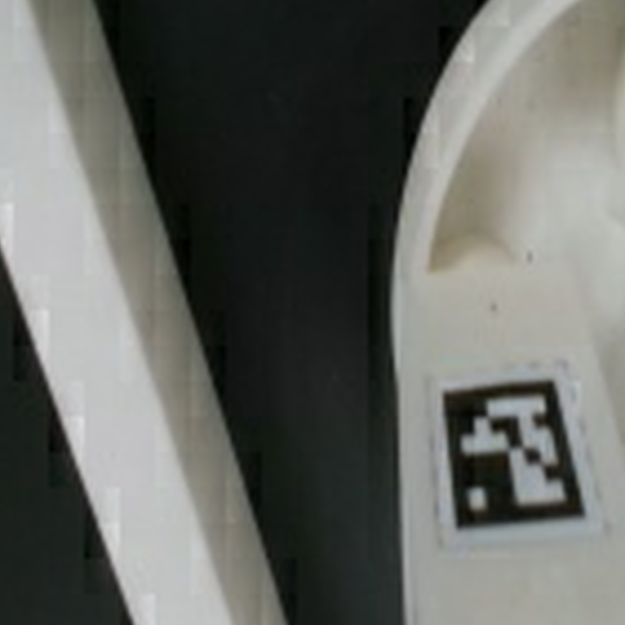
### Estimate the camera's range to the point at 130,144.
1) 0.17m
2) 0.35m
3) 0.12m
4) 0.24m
1

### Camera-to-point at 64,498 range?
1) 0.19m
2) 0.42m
1

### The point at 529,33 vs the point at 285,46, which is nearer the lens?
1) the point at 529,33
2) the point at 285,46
1

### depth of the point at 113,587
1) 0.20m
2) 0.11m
1

